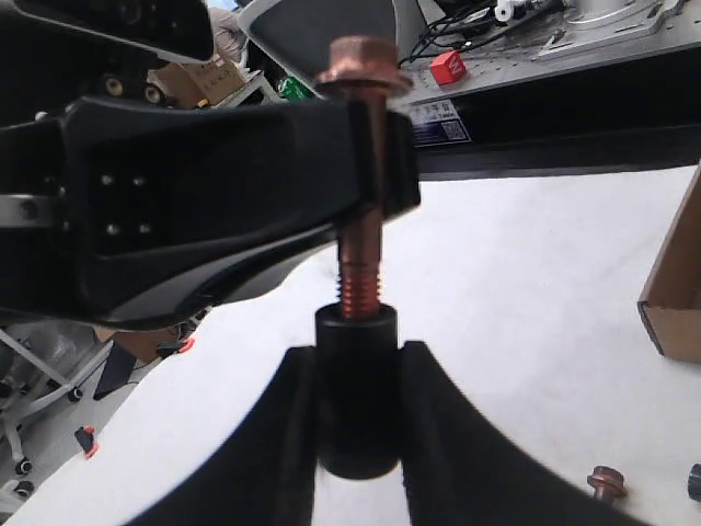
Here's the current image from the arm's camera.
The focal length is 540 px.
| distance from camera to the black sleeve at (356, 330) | 4.1 inches |
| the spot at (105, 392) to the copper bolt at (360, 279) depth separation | 90.9 inches |
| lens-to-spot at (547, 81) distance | 22.4 inches |
